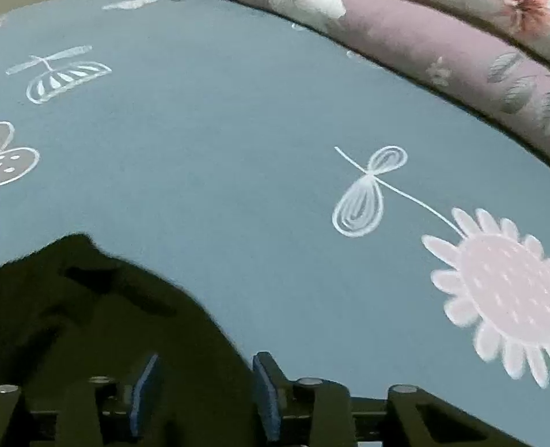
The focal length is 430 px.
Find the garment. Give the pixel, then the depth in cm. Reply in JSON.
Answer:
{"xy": [61, 311], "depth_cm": 21.3}

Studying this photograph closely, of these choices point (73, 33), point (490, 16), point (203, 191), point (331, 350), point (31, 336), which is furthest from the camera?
point (73, 33)

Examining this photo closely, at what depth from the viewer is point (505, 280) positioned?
0.929ft

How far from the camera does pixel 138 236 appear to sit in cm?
27.9

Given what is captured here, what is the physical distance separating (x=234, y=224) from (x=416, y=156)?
0.654 ft

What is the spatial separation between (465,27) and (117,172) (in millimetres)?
464

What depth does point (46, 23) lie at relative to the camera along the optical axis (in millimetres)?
661

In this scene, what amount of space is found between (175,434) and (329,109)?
358 millimetres

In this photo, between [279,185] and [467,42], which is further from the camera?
[467,42]

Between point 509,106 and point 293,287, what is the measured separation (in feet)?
1.231

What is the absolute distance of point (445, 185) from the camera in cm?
35.9

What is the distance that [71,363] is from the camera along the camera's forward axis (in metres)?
0.190

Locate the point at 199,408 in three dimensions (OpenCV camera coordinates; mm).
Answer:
(-33, 84, 180)

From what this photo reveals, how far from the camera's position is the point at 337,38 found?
61.2 centimetres

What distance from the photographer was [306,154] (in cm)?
36.9

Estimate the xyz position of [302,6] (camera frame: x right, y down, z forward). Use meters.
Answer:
(0.055, -0.351, 0.633)

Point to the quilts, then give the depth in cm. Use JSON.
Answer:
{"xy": [395, 0], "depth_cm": 54.5}

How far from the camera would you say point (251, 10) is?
2.326ft

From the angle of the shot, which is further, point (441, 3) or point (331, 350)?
point (441, 3)
